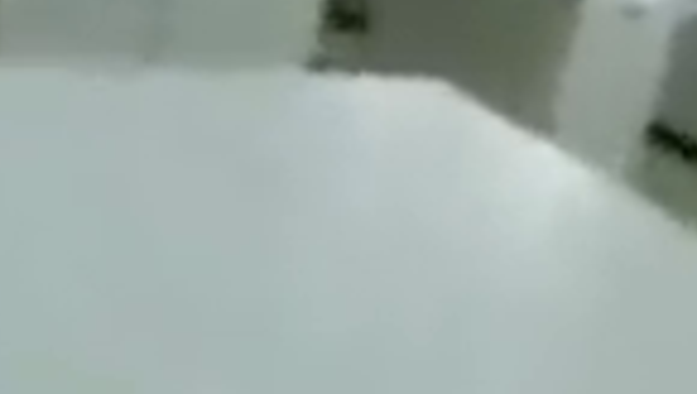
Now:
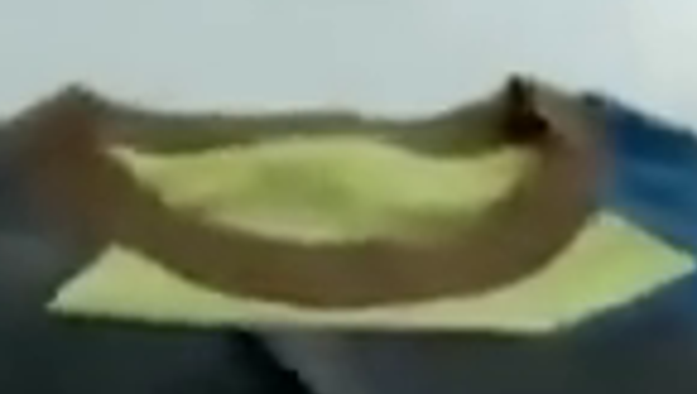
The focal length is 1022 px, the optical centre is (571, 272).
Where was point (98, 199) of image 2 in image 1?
out of view
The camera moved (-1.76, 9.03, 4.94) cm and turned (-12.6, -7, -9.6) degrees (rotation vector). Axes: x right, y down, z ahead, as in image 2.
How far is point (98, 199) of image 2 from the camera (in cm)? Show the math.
Match in image 1: out of view, so can't triangulate
Estimated depth ≈ 18.5 cm
